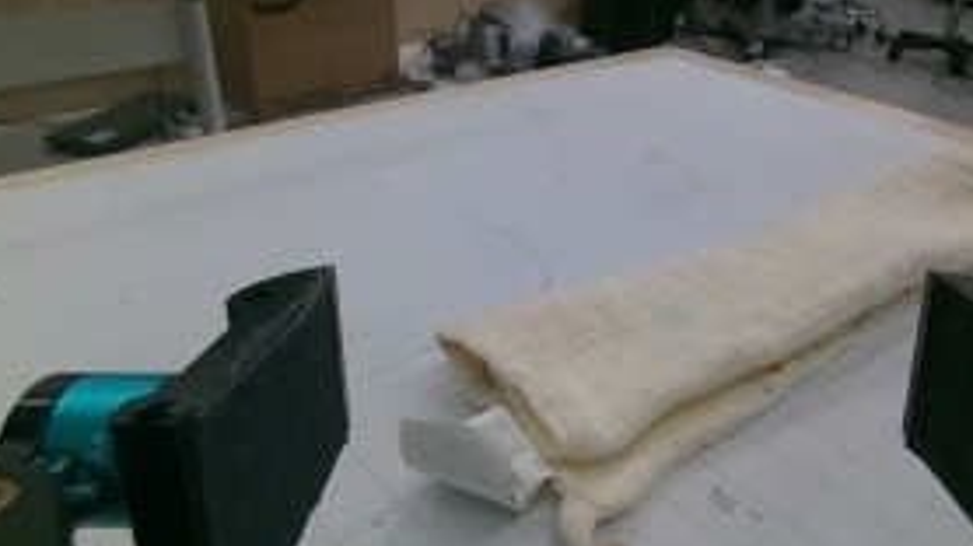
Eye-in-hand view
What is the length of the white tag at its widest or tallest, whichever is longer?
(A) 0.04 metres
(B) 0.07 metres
A
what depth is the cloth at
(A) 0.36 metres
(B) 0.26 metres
B
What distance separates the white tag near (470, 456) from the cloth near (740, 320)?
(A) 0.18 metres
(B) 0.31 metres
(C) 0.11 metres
C
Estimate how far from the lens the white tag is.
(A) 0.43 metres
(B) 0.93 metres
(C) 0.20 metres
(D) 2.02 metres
C
